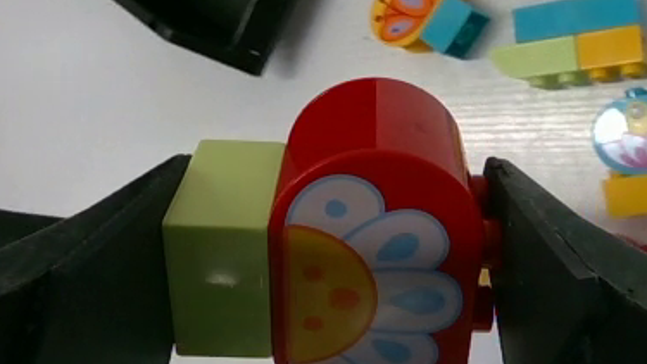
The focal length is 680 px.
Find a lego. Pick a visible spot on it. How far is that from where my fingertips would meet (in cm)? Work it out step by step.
Where the fingertips would meet: at (338, 177), depth: about 14.9 cm
Lego: at (218, 216), depth: about 11.8 cm
Ahead = object depth - fingertip depth = 11.8 - 14.9 = -3.1 cm
Right of the fingertips: about -2.0 cm
Down from the fingertips: about 0.3 cm
Distance = sqrt(ahead^2 + right^2 + down^2) = sqrt((-3.1)^2 + (-2.0)^2 + 0.3^2) = 3.7 cm
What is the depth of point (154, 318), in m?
0.12
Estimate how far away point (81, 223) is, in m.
0.10
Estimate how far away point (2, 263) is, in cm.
8.8
